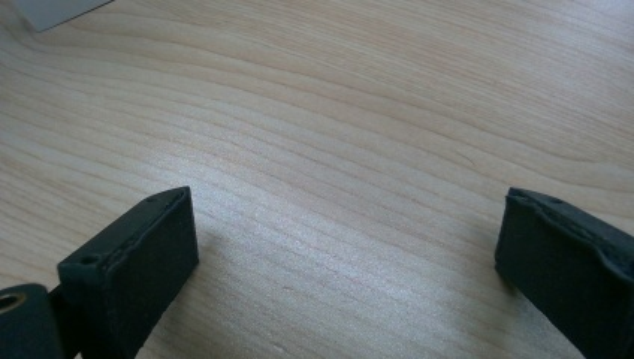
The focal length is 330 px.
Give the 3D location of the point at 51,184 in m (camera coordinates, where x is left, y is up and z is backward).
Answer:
(0.090, -0.002, -0.109)

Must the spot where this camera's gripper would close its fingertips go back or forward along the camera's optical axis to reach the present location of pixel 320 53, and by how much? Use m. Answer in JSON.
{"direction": "forward", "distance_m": 0.022}

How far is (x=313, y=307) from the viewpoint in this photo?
0.298ft

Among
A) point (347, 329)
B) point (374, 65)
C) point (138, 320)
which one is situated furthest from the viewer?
point (374, 65)

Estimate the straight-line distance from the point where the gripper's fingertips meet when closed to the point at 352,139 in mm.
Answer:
21

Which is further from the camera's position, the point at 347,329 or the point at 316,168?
the point at 316,168

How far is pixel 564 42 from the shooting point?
137 mm

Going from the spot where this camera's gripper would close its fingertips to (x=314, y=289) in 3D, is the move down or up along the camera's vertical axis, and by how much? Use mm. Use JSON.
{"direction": "down", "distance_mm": 25}

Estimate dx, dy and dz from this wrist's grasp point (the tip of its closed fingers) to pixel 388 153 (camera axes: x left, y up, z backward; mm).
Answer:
(-16, 16, 0)

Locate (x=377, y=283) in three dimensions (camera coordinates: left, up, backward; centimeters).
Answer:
(-1.8, -3.0, -9.3)

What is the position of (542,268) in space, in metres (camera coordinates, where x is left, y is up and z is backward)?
(-0.048, -0.019, -0.069)

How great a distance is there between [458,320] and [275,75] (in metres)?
0.106

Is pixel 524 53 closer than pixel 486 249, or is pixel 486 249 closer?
pixel 486 249

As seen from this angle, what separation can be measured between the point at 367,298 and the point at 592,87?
121 millimetres

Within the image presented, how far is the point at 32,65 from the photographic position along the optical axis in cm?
13.4

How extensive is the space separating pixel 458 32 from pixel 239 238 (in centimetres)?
12.5

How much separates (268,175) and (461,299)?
2.73 inches

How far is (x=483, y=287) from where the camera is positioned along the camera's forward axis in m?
0.093

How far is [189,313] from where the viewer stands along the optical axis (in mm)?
90

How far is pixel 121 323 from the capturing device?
0.191 ft

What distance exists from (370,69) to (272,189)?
0.209ft

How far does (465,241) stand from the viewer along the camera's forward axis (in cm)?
9.9

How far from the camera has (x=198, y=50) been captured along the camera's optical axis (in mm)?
136

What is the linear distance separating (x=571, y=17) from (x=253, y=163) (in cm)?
15.5

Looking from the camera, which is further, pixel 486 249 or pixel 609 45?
pixel 609 45

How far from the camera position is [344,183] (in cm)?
10.8

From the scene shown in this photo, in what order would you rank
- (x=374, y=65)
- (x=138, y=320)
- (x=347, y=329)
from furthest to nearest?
(x=374, y=65)
(x=347, y=329)
(x=138, y=320)
